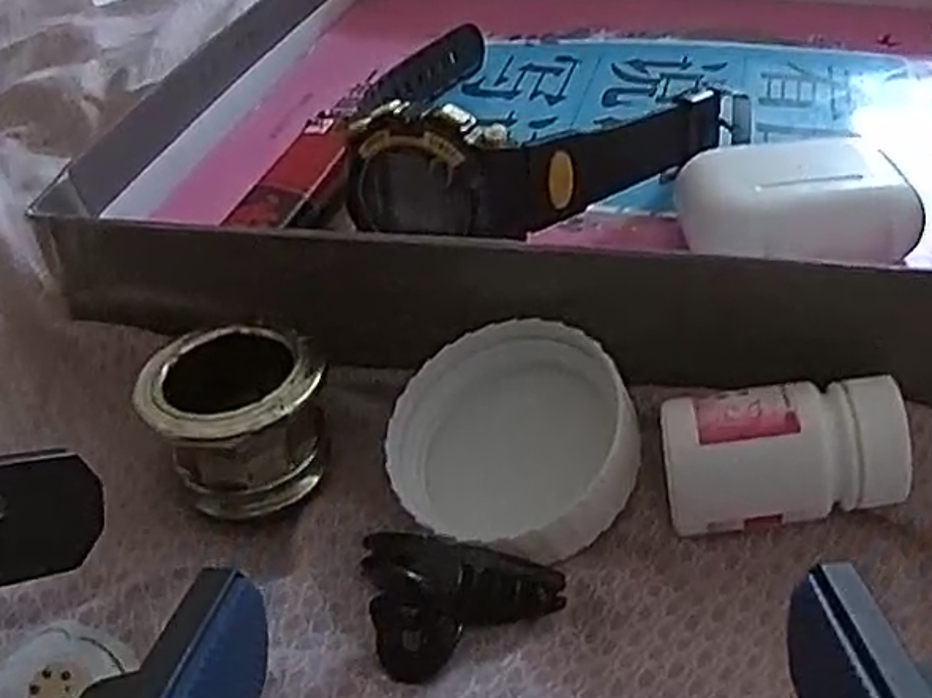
Can the hand, opened 4 centimeters, get around the small white bottle?
yes
What's the camera depth reading for the white lid at pixel [512, 439] (centimetres)?
Its depth is about 19.0 centimeters.
